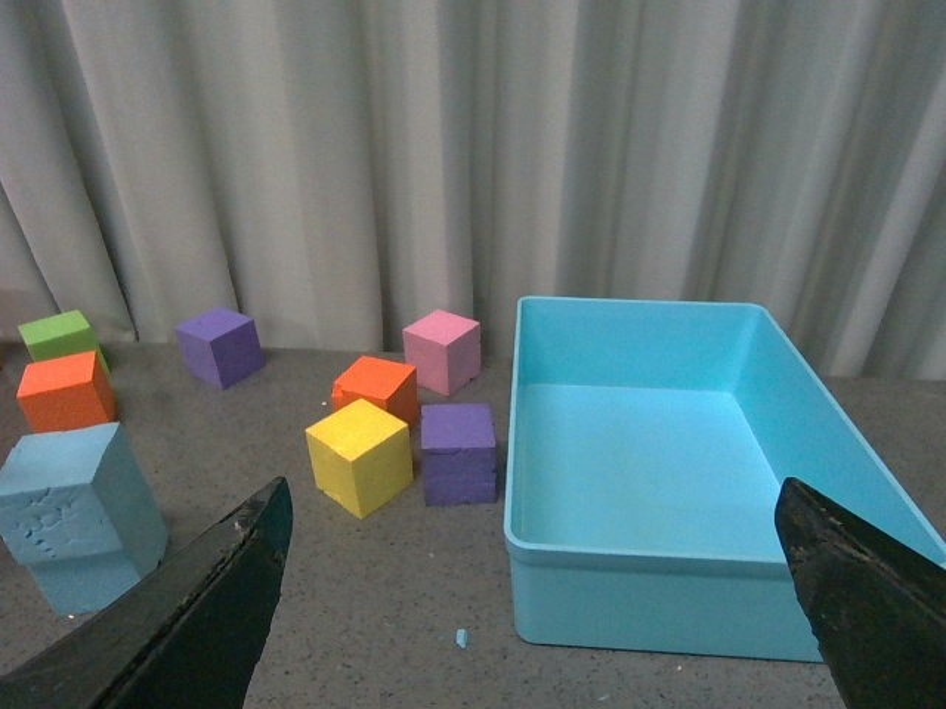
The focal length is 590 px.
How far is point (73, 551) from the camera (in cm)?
36.8
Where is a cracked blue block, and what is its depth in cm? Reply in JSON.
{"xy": [77, 501], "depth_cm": 34.8}
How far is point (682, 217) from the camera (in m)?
0.609
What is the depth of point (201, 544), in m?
0.080
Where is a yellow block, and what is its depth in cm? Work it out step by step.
Location: (359, 446)
Edge pixels: (337, 412), (387, 501)
Apparent size = √((387 − 337)² + (501 − 412)²) = 102 px
Actual size ≈ 8.3 cm
Depth = focal length × actual size ÷ apparent size = 590 × 8.3 ÷ 102 = 48.0 cm
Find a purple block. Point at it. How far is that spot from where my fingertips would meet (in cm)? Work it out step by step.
Where the fingertips would meet: pixel (520, 493), depth ≈ 10.0 cm
Purple block: pixel (218, 340), depth ≈ 62.0 cm
Ahead = object depth − fingertip depth = 62.0 − 10.0 = 52.0 cm
Right of the fingertips ≈ -27.9 cm
Down from the fingertips ≈ -4.5 cm
Distance = √(ahead² + right² + down²) = √(52.0² + (-27.9)² + (-4.5)²) = 59.2 cm
